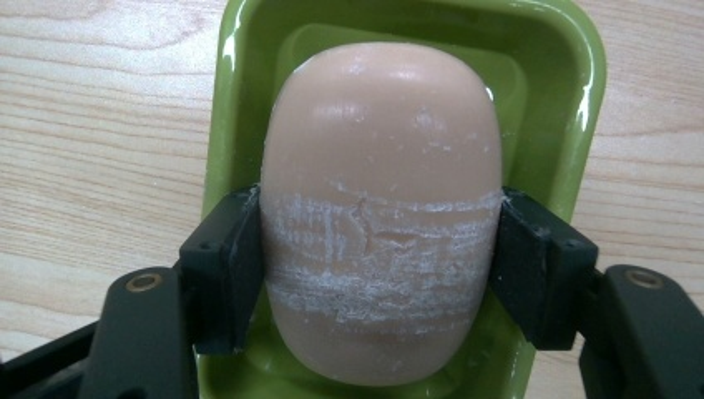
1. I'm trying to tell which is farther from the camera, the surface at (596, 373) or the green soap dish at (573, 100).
The green soap dish at (573, 100)
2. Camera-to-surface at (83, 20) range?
12.1 cm
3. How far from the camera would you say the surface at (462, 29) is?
10.4 cm
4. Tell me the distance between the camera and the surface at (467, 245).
7.8 cm
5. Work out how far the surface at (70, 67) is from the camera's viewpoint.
12.3 cm
